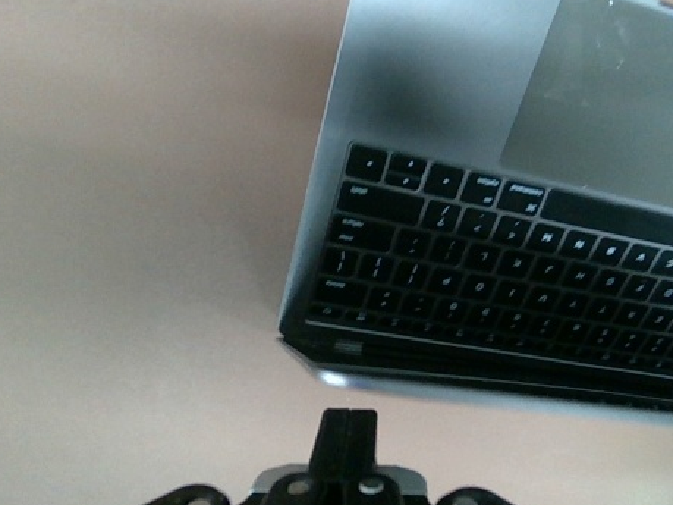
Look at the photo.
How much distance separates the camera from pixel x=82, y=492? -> Roughly 38.5 centimeters.
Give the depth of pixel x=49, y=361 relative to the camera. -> Roughly 32.7 centimeters.
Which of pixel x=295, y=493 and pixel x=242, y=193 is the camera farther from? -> Pixel x=242, y=193.
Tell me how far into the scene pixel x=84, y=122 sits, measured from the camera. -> Roughly 25.5 centimeters.
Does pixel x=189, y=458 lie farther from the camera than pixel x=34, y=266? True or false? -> True.
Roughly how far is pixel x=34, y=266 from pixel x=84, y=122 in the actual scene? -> Roughly 8.4 centimeters.
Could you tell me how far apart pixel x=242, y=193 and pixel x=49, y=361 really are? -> Roughly 15.3 centimeters.
